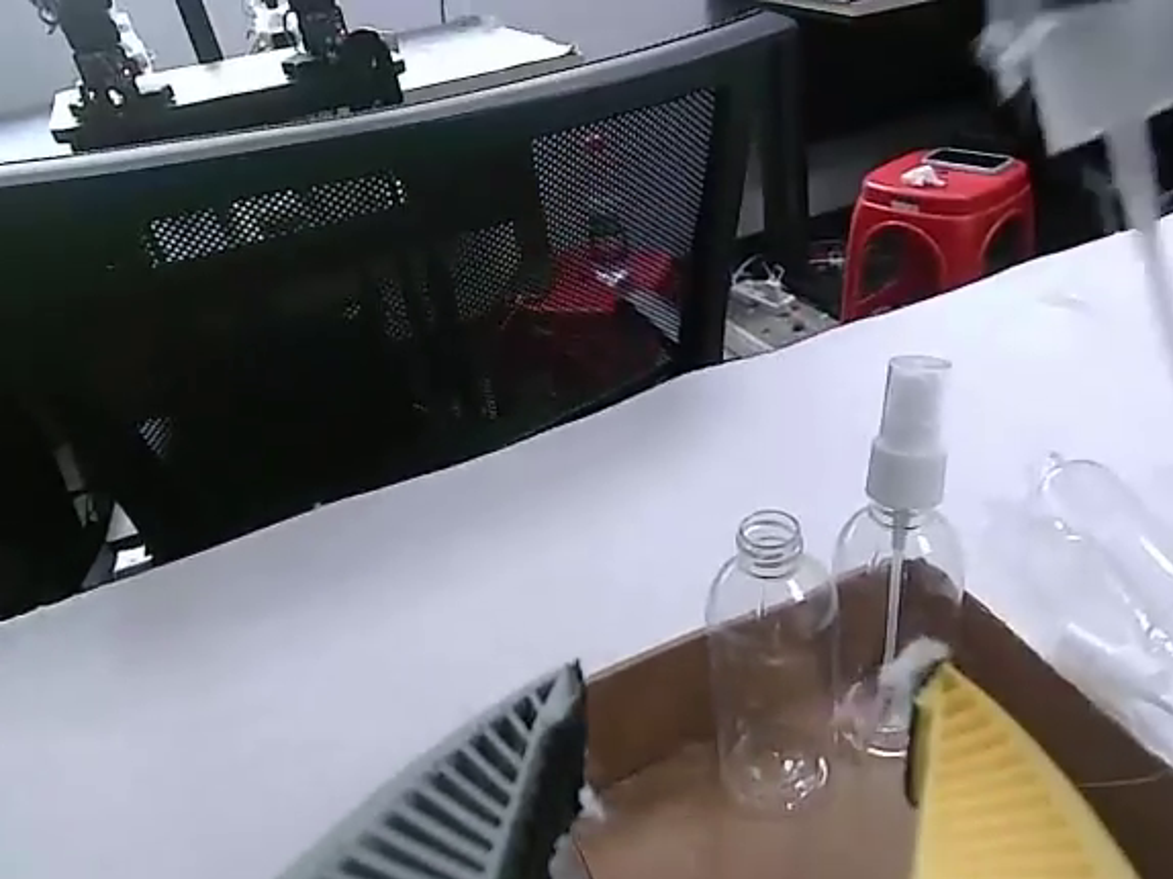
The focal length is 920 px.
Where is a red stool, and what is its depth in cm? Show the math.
Location: (920, 240)
Opposite edges: (847, 249), (1029, 188)
Size in pixels = √((1029 − 847)² + (249 − 188)²) = 192 px
Physical size ≈ 36.3 cm
Depth = focal length × physical size ÷ size in pixels = 920 × 36.3 ÷ 192 = 173.9 cm
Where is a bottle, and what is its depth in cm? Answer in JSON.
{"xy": [773, 593], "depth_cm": 27.4}
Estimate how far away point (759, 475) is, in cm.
47.2
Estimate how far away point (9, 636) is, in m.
0.458
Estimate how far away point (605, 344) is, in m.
0.704
